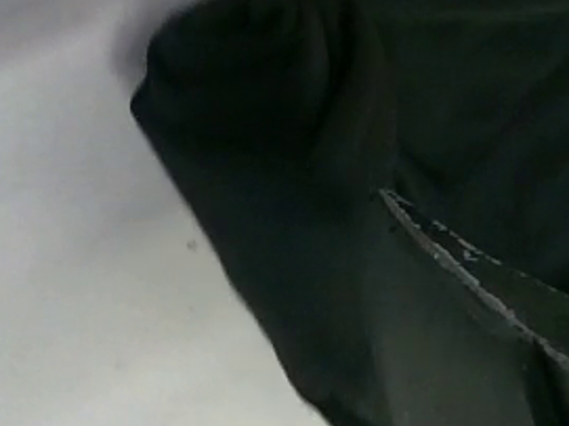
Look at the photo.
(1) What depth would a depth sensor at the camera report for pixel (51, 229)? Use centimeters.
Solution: 18.5 cm
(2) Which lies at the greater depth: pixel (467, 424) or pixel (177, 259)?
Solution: Pixel (177, 259)
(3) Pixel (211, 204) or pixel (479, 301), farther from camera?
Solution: Pixel (211, 204)
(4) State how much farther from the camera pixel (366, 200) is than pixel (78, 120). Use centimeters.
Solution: 3.3 cm
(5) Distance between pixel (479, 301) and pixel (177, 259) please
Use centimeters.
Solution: 12.8 cm
